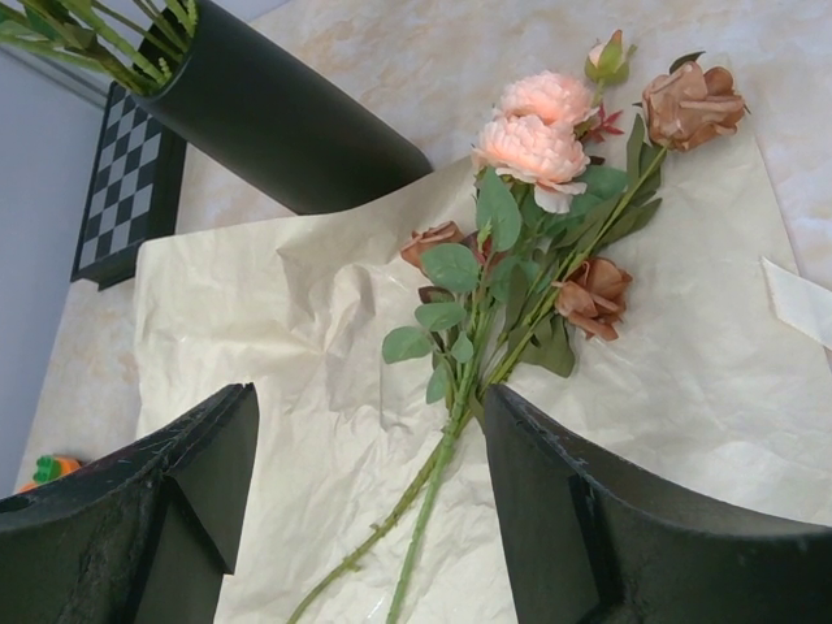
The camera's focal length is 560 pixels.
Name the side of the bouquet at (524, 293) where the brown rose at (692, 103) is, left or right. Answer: right
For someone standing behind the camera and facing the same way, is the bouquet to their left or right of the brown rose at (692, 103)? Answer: left
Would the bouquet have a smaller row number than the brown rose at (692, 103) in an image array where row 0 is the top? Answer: no
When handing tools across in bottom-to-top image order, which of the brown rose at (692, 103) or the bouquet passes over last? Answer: the brown rose
